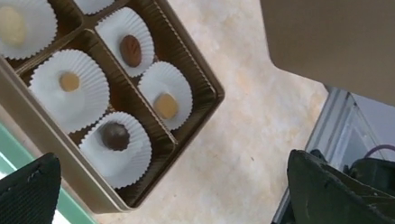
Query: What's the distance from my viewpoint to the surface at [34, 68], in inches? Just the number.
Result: 13.4
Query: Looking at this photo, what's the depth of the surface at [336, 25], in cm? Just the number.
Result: 31.5
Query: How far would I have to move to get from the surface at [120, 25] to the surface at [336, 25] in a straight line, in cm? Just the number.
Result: 23.8
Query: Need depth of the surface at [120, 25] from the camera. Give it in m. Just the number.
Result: 0.442
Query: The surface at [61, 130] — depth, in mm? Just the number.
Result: 316
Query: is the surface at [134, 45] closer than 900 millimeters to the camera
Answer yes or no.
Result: Yes.
